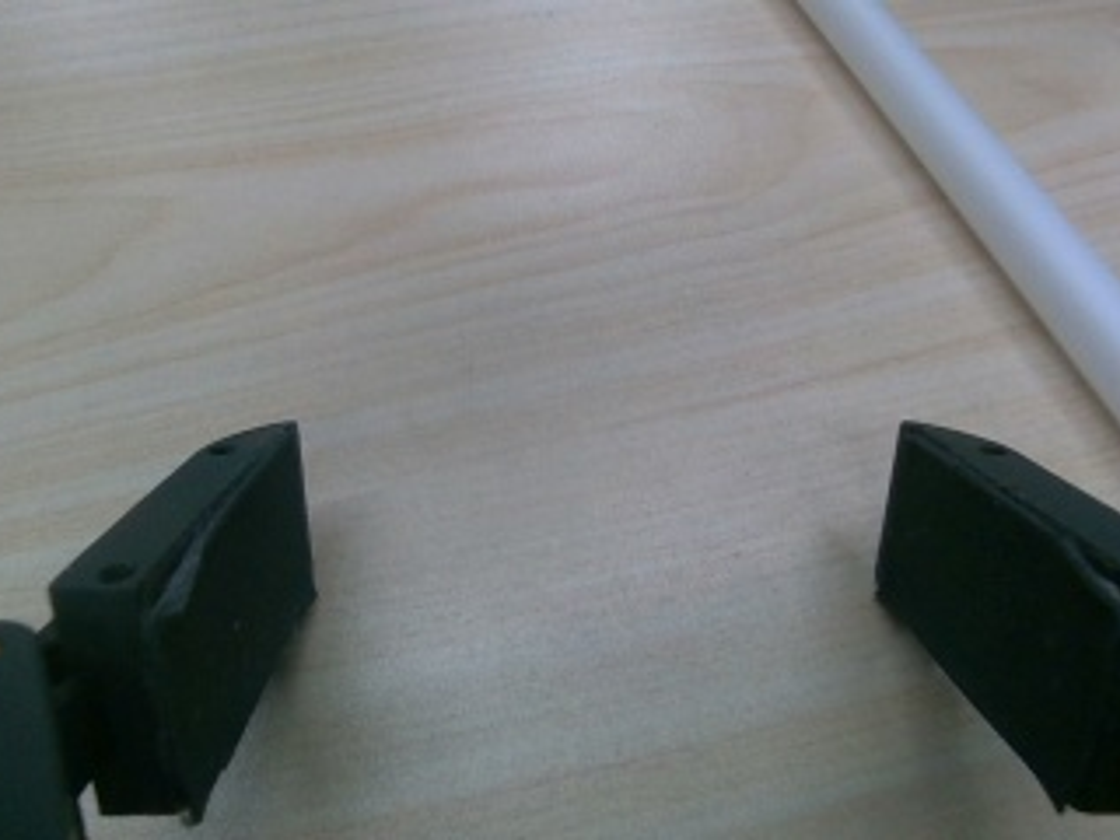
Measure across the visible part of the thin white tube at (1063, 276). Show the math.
True size ~ 1.4 cm
Opposite edges: (1031, 302), (1095, 253)
Size in the image = sqrt((1095 - 1031)**2 + (302 - 253)**2) = 81 px
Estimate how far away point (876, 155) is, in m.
0.148
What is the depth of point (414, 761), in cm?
9.4
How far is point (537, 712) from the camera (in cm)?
9.7
